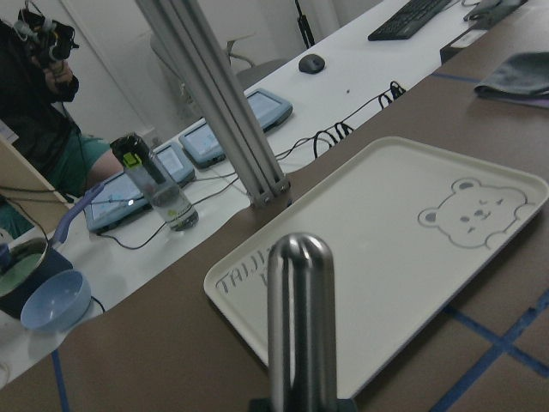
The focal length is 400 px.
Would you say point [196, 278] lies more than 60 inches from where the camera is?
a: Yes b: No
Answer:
b
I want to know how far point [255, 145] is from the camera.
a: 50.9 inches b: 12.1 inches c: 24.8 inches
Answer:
c
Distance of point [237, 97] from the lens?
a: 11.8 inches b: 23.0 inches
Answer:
b
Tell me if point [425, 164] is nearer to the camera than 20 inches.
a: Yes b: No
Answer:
b
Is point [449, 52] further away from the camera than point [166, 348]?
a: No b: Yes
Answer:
b
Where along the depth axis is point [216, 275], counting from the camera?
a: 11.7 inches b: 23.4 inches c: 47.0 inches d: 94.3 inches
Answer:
b
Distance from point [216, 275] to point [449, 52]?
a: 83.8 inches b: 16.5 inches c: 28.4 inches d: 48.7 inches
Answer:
c
